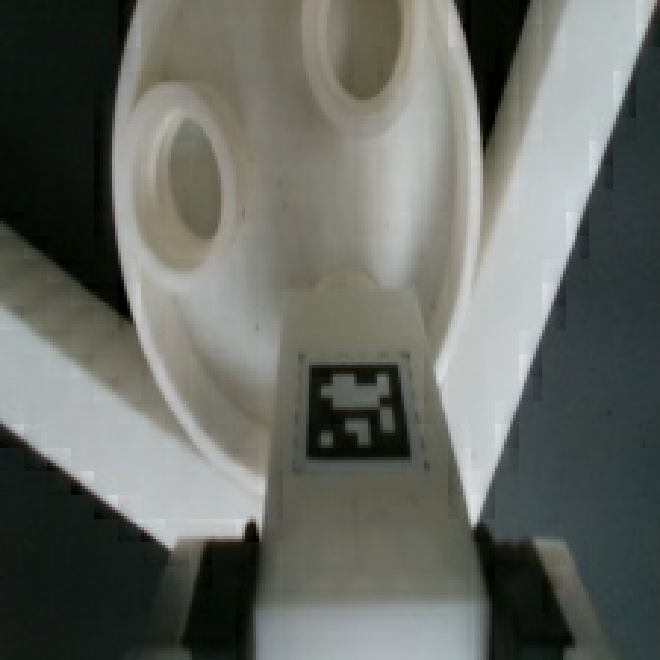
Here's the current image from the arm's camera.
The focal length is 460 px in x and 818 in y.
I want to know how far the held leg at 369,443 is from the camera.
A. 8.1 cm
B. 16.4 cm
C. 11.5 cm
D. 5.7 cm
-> A.
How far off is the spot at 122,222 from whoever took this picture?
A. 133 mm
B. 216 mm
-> A.
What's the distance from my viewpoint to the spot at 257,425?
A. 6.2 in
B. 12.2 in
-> A.
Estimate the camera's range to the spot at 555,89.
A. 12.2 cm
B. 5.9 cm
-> A.
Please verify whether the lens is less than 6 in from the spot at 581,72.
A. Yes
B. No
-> A.
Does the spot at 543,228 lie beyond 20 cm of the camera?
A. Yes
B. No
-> B.
